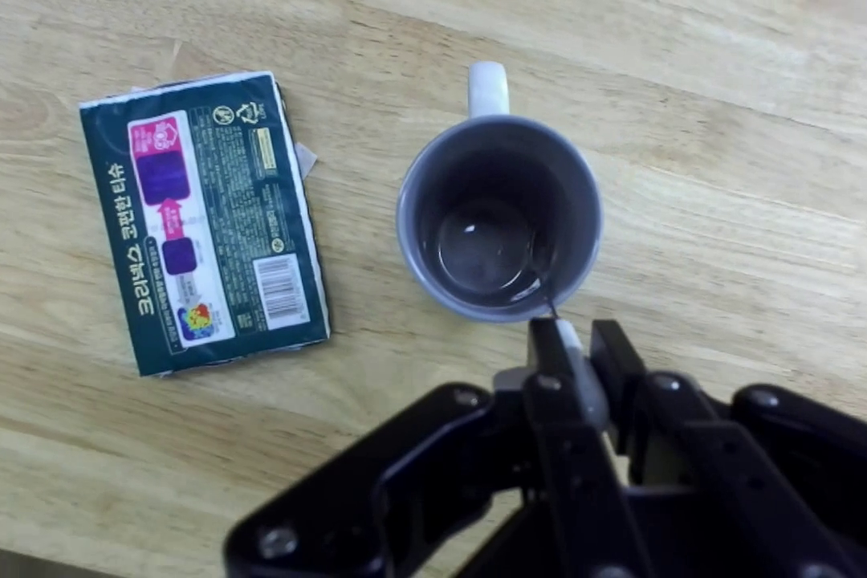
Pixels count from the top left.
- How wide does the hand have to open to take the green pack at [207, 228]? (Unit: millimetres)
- 110 millimetres
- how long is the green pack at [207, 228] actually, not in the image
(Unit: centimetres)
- 15.9 centimetres
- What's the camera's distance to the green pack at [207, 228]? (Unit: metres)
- 0.330 metres
